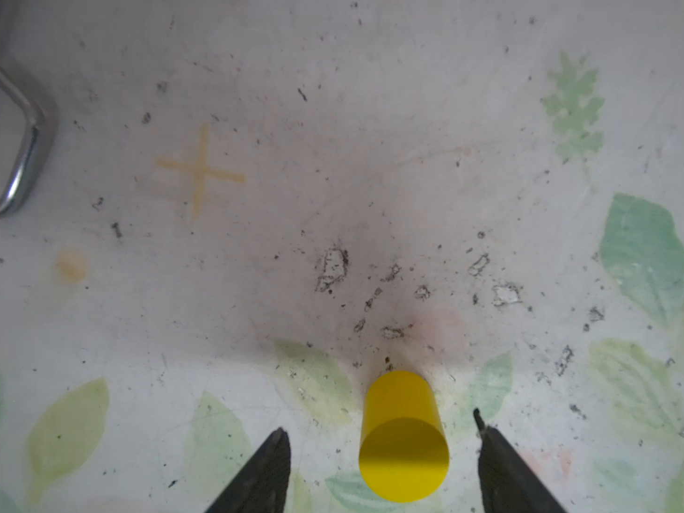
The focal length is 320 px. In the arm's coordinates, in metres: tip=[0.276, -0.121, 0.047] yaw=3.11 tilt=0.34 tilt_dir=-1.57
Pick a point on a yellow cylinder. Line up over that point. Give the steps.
Yellow cylinder: at (405, 457)
Where the gripper would land: (383, 432)
Gap right in the picture ≈ 0.006 m
Gap up in the picture ≈ -0.009 m
Picture right, in the arm's axes = (cos(yaw), sin(yaw)) = (cos(3.11), sin(3.11)) = (-1.000, 0.032)
Picture up, in the arm's axes = (-sin(yaw), cos(yaw)) = (-0.032, -1.000)
Move = gap right × picture right + gap up × picture up = 0.006 × (-1.000, 0.032) + (-0.009) × (-0.032, -1.000) = (-0.006, 0.009) m
Goal = tip + move = (0.276, -0.121) + (-0.006, 0.009) = (0.270, -0.112) m
Length of the move = √((-0.006)² + 0.009²) = 0.011 m
Lined up already (within 0.02 m)? 0.011 < 0.02, so yes
